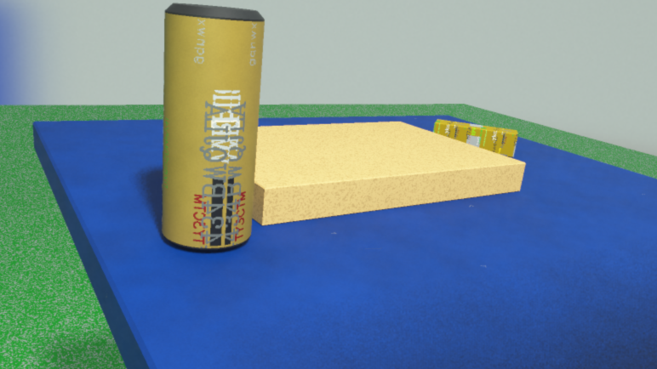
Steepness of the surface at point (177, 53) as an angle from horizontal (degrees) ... 90
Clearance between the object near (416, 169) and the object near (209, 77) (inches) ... 0.6
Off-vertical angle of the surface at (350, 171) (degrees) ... 90
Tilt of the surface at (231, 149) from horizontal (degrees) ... 90
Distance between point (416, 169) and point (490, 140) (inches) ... 8.9
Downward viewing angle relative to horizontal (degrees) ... 17
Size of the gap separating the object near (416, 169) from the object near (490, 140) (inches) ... 1.7
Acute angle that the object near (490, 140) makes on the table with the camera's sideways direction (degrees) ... 16
